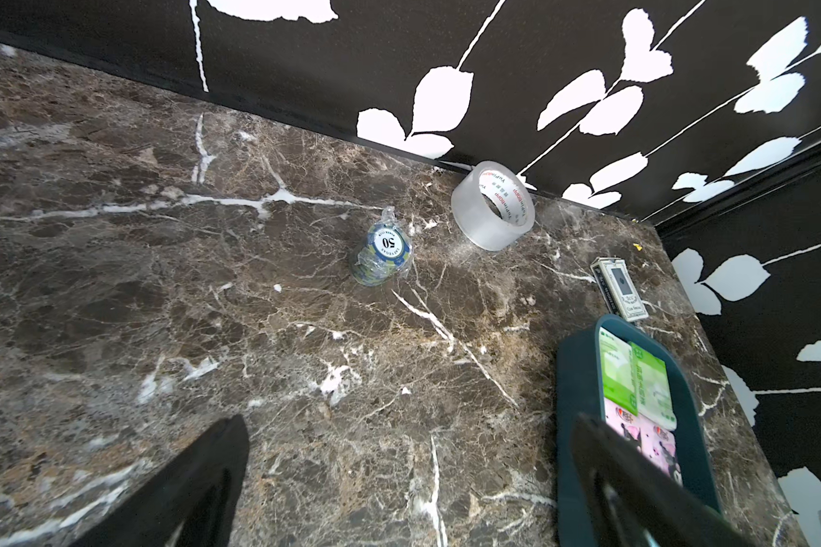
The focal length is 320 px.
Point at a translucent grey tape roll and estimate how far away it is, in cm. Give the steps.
Position in the image: (492, 230)
Endpoints: (464, 179), (520, 235)
Size in the image = sqrt((520 - 464)^2 + (235 - 179)^2) = 79 px
Physical size ≈ 9.2 cm
Depth = focal length * physical size / size in the image = 320 * 9.2 / 79 = 37.3 cm
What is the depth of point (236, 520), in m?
0.20
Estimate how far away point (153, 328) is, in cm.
21.5
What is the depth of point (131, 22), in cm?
27.3
